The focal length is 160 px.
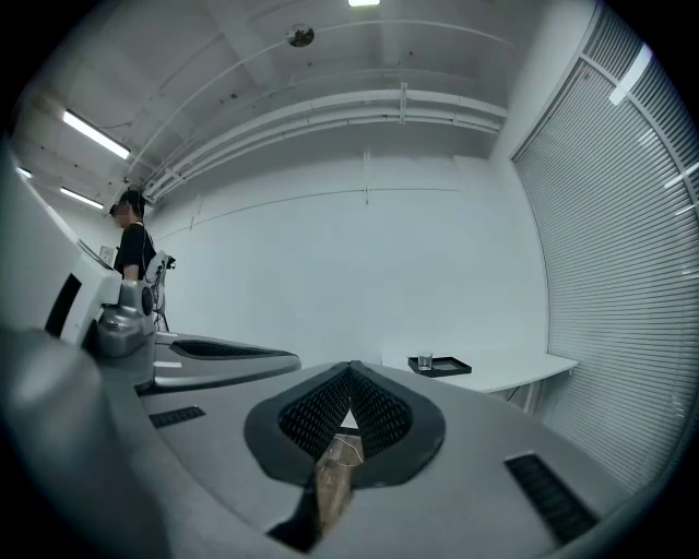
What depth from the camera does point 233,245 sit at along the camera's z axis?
1481 mm

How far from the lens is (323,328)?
121.4cm

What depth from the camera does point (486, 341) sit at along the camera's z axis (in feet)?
3.273

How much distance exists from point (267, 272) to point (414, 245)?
1247 millimetres

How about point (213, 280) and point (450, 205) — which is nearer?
point (450, 205)

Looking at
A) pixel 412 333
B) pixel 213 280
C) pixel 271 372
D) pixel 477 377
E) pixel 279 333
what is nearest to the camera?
pixel 271 372

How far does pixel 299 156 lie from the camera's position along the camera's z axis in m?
1.504

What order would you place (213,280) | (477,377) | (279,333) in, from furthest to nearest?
1. (213,280)
2. (279,333)
3. (477,377)

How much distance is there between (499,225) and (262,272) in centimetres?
210.4

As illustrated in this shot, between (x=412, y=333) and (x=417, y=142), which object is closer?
(x=412, y=333)

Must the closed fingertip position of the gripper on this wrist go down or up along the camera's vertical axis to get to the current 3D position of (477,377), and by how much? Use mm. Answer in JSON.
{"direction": "down", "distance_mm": 425}

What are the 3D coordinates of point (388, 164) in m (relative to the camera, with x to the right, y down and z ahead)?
(0.338, -1.068, 1.326)

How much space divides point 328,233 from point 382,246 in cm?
45.5

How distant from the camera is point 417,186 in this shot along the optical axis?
1.250 meters

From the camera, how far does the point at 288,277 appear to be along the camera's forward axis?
1.318 metres

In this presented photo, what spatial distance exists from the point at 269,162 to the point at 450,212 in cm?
199.1

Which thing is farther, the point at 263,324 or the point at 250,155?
the point at 250,155

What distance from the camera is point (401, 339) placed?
1114mm

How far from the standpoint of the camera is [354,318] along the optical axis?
1.189m

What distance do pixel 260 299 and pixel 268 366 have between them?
145.9 cm

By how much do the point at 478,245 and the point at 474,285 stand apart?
1.080 feet

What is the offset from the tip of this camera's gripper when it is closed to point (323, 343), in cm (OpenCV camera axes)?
(-20.4, 42.9, 109.2)

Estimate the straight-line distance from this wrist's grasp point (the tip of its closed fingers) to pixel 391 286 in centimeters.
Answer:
111.0

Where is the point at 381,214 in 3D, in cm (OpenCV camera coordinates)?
(24.1, -52.6, 126.4)

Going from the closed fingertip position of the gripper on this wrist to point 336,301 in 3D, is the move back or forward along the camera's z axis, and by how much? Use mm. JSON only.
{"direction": "forward", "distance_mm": 1120}

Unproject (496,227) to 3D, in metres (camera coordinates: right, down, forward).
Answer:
(1.212, -0.439, 1.090)

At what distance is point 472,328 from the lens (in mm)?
1034
